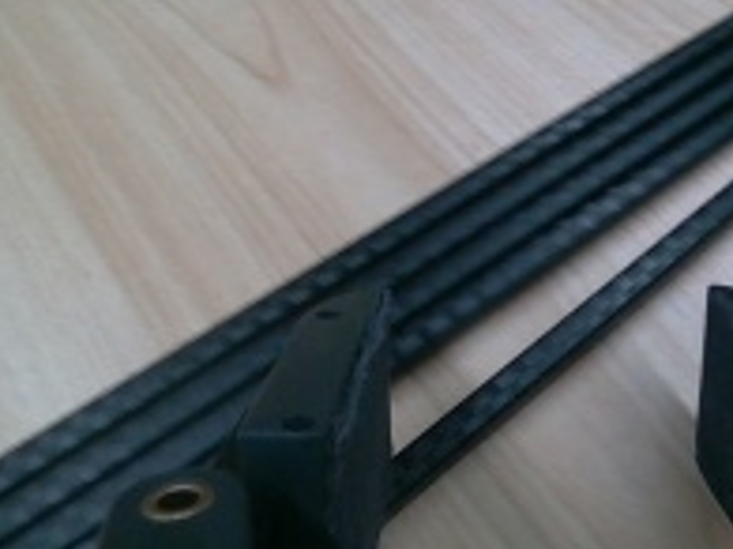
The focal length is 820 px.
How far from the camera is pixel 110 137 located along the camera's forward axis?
154mm

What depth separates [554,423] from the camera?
0.11 metres

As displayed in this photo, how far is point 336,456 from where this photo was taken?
0.07 m

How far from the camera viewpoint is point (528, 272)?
0.392ft

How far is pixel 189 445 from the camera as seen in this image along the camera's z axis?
4.01 inches

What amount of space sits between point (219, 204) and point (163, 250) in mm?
12

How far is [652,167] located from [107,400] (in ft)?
0.29

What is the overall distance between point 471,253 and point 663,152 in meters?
0.04

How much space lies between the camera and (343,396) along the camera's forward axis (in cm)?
7.3

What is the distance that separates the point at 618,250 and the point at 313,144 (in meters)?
0.06

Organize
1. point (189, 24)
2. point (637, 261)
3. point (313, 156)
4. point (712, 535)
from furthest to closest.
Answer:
point (189, 24), point (313, 156), point (637, 261), point (712, 535)

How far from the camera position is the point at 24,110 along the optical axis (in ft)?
0.53

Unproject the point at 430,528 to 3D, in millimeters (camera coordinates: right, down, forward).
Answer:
(8, 33, 105)

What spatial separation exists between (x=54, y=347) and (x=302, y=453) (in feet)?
0.25

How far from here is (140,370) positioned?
124 mm

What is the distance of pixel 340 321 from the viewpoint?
87 millimetres

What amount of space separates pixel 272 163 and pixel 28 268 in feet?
0.14

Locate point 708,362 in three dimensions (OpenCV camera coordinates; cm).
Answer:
(3.9, 1.0, 8.8)

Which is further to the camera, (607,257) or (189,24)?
(189,24)

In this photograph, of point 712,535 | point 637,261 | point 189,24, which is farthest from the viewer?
point 189,24

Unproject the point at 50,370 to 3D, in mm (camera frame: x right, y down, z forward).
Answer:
(-47, 14, 130)

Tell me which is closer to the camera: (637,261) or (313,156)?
(637,261)
